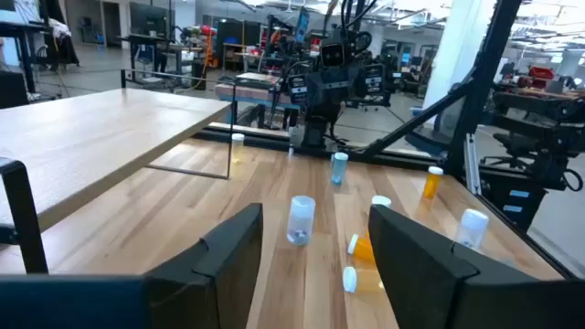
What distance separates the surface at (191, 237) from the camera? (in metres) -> 0.388 m
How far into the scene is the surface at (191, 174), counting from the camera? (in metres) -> 0.568 m
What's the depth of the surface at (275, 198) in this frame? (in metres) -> 0.519 m
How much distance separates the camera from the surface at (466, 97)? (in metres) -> 0.673 m
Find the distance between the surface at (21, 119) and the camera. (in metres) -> 0.300 m
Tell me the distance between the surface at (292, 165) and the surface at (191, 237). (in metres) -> 0.329 m
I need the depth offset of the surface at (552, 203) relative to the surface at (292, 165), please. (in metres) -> 1.451 m
